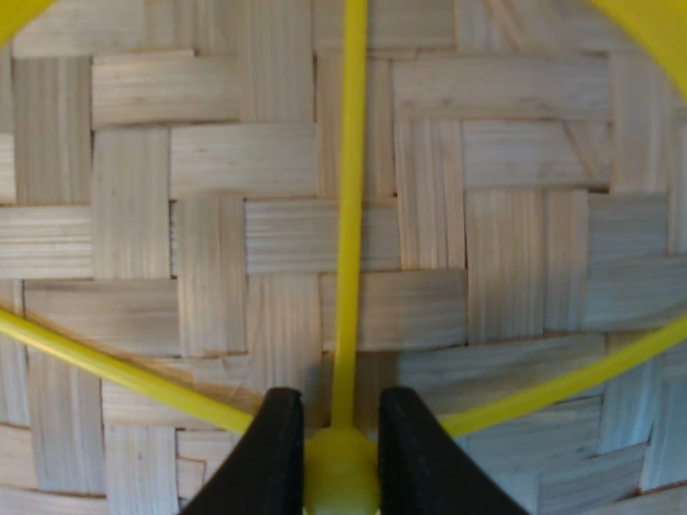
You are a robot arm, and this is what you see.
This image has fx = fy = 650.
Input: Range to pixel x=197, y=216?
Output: 12.3 centimetres.
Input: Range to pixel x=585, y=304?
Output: 13.3 centimetres.
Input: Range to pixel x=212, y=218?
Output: 12.3 centimetres.
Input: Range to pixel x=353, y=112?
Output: 12.5 centimetres.
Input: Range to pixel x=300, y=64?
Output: 12.3 centimetres.
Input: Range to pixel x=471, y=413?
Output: 13.1 centimetres.
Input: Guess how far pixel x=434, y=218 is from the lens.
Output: 12.8 centimetres.
